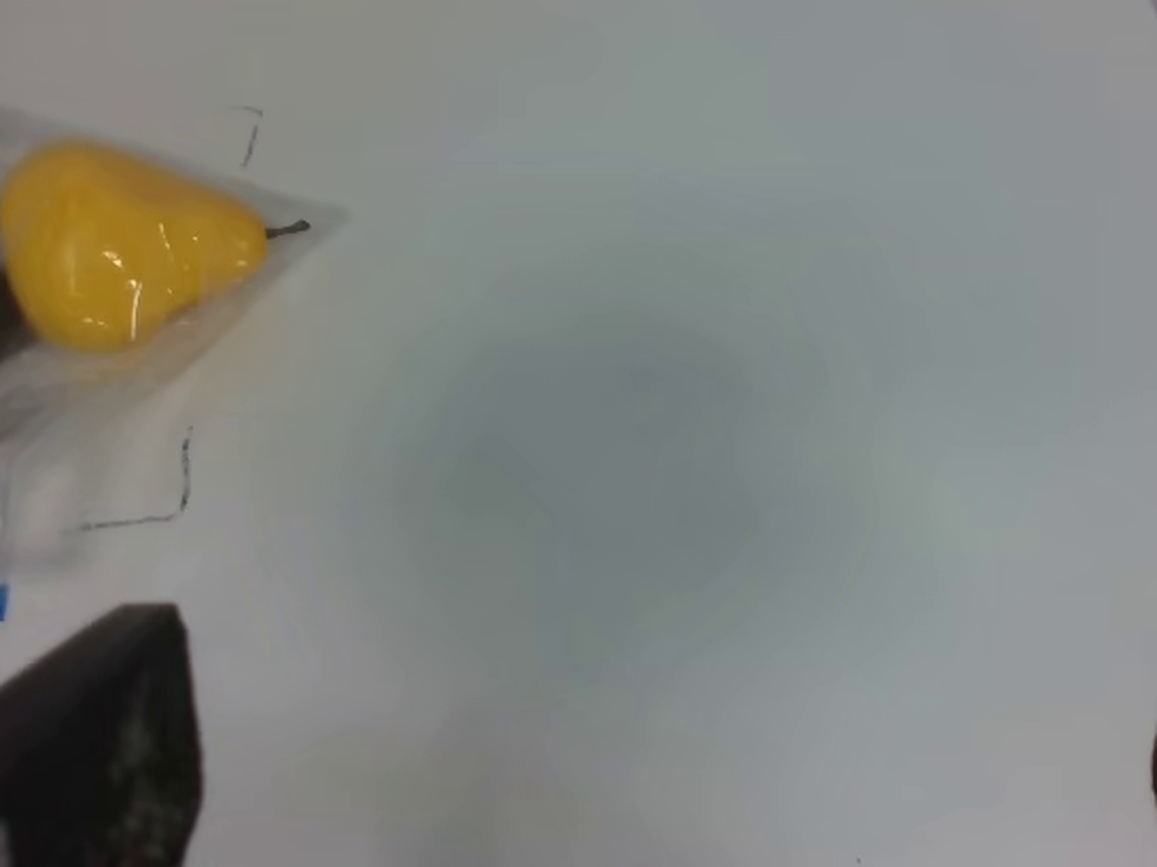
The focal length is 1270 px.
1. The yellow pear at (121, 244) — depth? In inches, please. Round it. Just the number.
18
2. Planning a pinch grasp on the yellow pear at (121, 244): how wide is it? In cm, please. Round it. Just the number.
8
